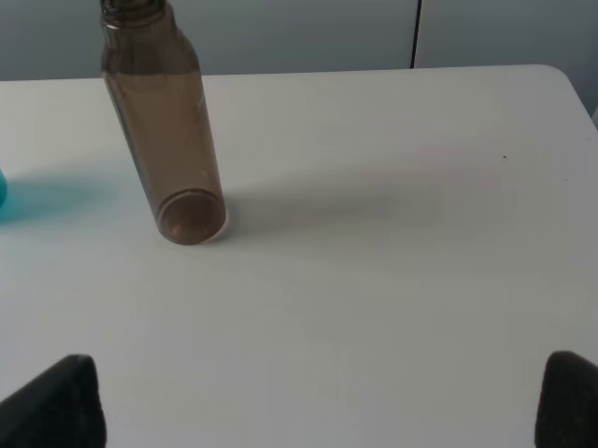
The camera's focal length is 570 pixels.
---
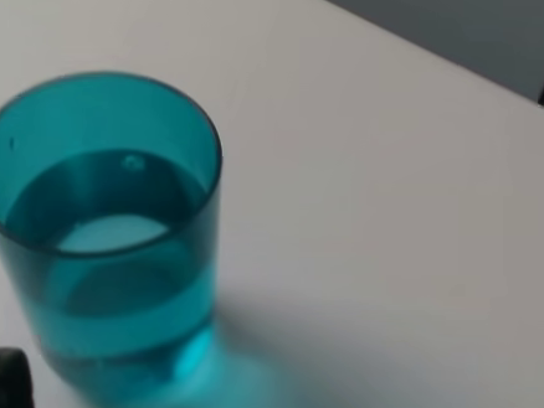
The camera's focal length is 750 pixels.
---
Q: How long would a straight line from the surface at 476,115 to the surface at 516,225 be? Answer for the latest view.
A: Around 6.6 cm.
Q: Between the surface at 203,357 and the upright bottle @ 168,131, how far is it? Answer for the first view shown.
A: Around 16.3 cm.
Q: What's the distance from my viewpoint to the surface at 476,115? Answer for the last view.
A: Around 37.3 cm.
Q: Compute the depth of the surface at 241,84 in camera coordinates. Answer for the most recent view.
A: Around 37.1 cm.
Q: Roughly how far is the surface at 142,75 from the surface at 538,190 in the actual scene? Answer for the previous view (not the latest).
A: Around 36.0 cm.
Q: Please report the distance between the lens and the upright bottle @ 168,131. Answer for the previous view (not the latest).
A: Around 38.6 cm.
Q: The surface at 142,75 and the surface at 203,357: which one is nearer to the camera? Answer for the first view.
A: The surface at 142,75.
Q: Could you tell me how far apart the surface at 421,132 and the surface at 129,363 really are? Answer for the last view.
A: Around 18.4 cm.
